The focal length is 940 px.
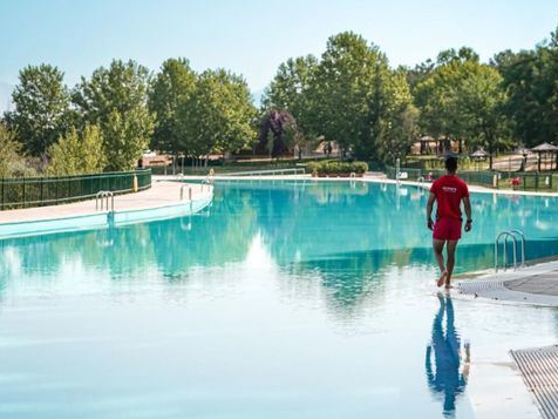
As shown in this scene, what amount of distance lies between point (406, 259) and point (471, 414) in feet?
44.0

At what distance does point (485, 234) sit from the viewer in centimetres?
2866

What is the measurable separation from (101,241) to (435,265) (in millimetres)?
10802

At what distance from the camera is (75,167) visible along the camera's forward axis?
48.4 m

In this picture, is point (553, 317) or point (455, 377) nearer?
point (455, 377)

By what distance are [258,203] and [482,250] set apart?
24383mm

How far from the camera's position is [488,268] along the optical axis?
19.4m

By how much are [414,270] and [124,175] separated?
3281 centimetres

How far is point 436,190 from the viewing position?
14322mm

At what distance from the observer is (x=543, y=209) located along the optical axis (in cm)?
4098

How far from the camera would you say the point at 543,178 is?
62.3 meters

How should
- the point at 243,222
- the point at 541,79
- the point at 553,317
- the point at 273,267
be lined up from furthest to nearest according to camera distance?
the point at 541,79 > the point at 243,222 > the point at 273,267 > the point at 553,317

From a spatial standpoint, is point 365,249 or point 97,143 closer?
point 365,249

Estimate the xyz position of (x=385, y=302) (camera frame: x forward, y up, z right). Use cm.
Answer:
(1475, -145, 167)

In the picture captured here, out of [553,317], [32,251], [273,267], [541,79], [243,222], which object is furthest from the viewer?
[541,79]

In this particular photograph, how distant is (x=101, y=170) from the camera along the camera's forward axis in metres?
51.8

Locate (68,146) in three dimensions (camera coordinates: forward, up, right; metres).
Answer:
(49.00, 3.26, -10.82)

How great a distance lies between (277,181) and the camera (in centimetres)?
7613

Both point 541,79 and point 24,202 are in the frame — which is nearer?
point 24,202

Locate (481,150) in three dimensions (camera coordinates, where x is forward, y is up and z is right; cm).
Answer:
(7746, 485, 1674)

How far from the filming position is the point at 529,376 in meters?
9.03

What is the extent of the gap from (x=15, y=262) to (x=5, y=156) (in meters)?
17.0

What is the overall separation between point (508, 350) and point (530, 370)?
1.28 meters
